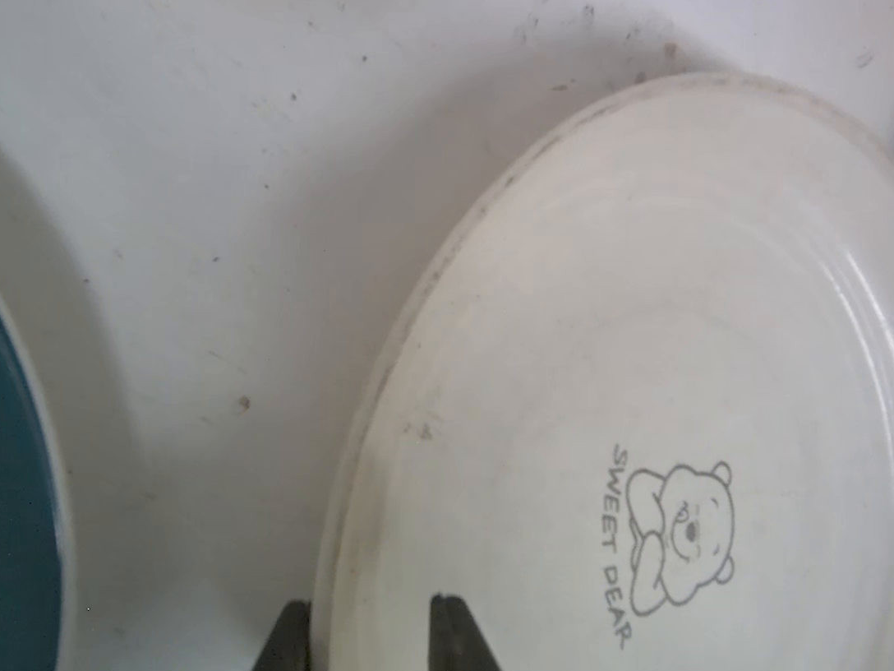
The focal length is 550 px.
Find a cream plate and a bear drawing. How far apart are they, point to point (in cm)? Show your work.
Cream plate: pixel (681, 432), depth ≈ 13.6 cm
Bear drawing: pixel (681, 504), depth ≈ 13.7 cm
Gap in the image plane ≈ 1.7 cm
Depth gap = 13.7 − 13.6 = 0.1 cm
Distance = √(gap in the image plane² + depth gap²) = √(1.7² + 0.1²) = 1.7 cm
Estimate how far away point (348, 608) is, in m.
0.103
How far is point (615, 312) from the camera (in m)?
0.128
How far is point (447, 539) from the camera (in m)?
0.115
